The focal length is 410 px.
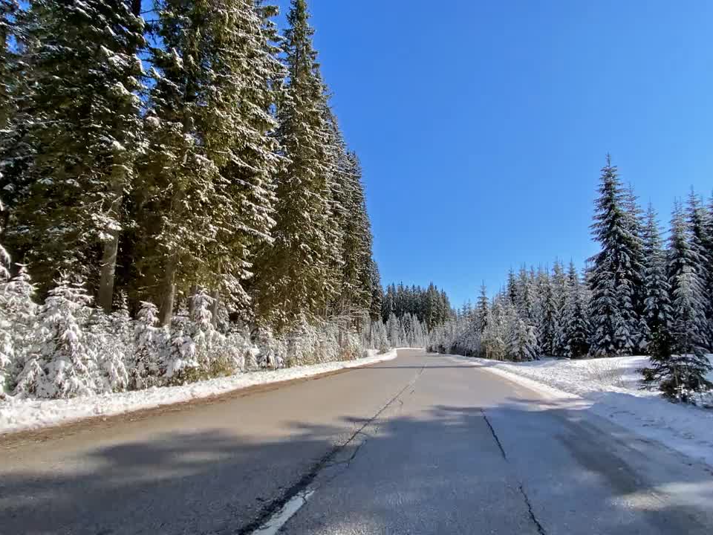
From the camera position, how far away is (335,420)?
7330 millimetres

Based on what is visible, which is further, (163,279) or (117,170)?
(163,279)

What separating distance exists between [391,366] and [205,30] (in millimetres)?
21429

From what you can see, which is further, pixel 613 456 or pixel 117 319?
pixel 117 319

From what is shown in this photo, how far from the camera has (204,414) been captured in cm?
741

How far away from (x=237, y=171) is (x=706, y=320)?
3686 cm

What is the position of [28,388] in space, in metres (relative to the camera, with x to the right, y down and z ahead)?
(-6.23, 2.29, 7.74)

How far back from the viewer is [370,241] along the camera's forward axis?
1919 inches

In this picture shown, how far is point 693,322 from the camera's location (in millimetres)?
30258

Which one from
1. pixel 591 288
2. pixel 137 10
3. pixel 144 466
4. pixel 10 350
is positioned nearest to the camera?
pixel 144 466

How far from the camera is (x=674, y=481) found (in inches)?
178

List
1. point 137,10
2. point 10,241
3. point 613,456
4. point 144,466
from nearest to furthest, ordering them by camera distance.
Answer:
point 144,466 < point 613,456 < point 137,10 < point 10,241

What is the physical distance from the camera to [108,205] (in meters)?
11.6

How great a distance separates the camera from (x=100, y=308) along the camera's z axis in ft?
33.9

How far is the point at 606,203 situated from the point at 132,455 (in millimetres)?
36322

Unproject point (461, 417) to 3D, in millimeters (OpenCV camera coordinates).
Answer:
(2046, 2930, 8147)

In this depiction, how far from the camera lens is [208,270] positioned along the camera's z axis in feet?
43.7

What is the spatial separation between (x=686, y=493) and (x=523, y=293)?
61755mm

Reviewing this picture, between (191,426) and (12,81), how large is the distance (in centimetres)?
1345

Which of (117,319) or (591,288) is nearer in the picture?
(117,319)

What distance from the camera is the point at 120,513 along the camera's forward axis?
317 cm

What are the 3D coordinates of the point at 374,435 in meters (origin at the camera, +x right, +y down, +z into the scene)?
(0.27, 2.54, 6.28)

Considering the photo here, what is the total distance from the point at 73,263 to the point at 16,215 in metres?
3.88
